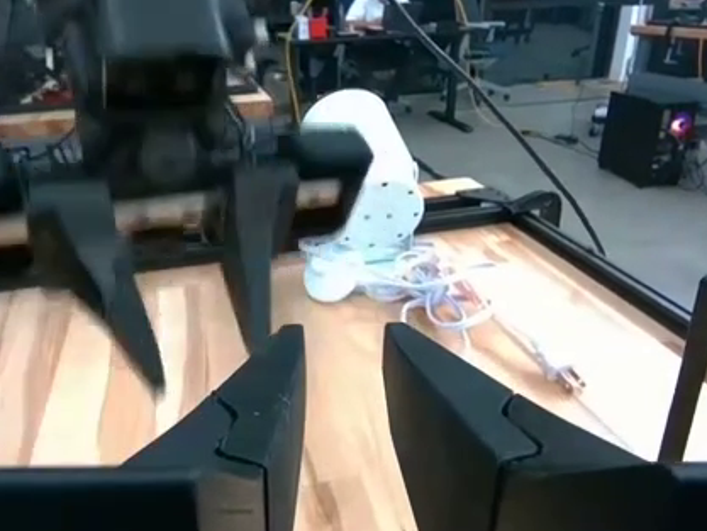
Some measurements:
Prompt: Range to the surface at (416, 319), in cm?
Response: Somewhere near 53.1 centimeters.

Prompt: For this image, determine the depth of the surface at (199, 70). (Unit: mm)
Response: Around 192 millimeters.

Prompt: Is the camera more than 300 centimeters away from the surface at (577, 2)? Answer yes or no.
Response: Yes

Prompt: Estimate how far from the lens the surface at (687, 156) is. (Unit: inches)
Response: Around 129.5 inches.

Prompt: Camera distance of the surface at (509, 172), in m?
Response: The surface at (509, 172) sits about 3.298 meters away.

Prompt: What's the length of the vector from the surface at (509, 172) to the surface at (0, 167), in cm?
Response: Just about 331.2 centimeters.

